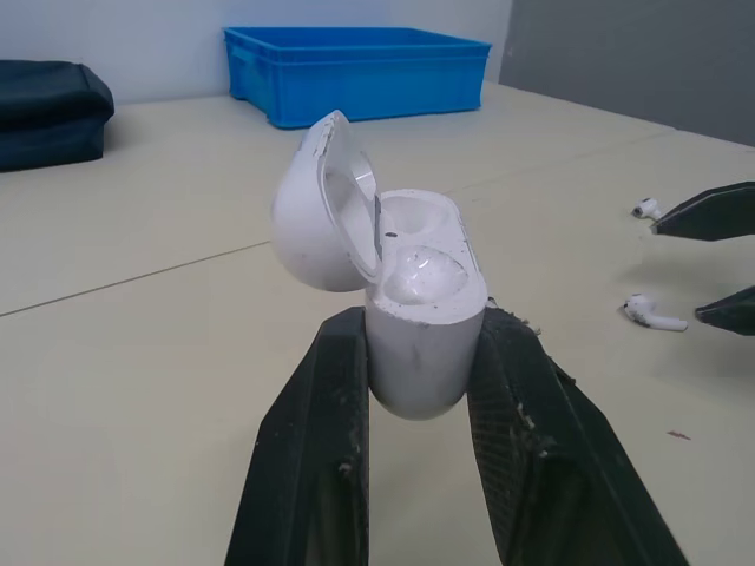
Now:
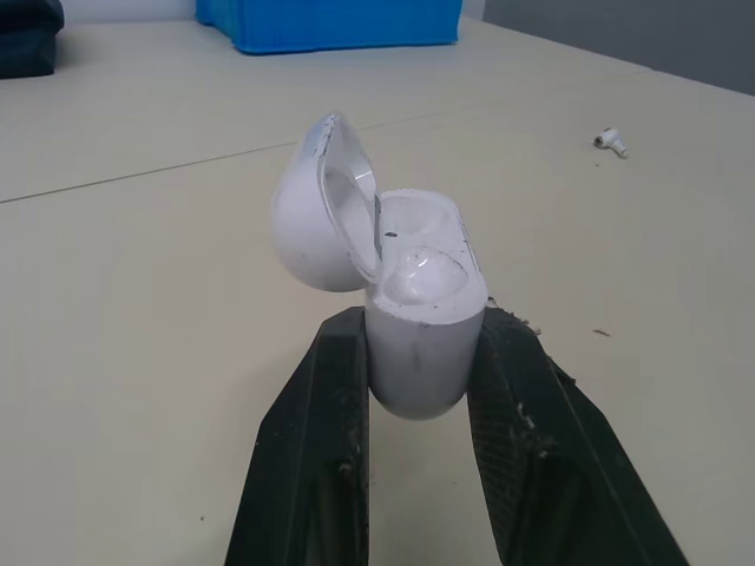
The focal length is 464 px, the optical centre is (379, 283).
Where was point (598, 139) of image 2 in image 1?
[637, 210]
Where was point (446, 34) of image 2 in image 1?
[469, 101]
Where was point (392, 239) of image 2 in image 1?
moved
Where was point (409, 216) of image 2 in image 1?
moved
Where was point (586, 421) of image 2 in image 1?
on the gripper
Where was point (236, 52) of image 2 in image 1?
[270, 127]
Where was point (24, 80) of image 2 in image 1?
[75, 164]
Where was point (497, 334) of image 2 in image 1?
on the gripper
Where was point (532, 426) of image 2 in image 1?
on the gripper
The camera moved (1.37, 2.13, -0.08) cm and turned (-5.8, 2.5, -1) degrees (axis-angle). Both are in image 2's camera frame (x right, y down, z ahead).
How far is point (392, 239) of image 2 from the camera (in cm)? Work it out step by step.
In image 1: it moved, so can't triangulate
Depth ≈ 8.5 cm
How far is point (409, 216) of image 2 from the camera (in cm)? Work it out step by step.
In image 1: it moved, so can't triangulate
Depth ≈ 9.3 cm
